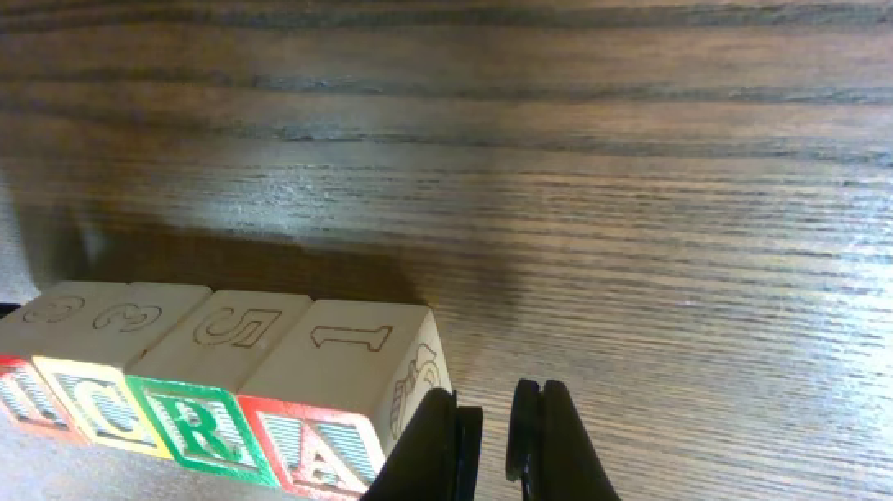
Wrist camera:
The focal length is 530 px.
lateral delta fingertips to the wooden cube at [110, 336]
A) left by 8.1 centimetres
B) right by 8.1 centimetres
A
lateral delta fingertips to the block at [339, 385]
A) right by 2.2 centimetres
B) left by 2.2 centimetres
B
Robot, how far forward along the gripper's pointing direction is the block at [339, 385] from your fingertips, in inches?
0.2 inches.
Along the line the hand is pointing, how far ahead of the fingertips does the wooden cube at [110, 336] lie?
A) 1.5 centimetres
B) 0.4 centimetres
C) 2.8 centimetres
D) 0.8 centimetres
C
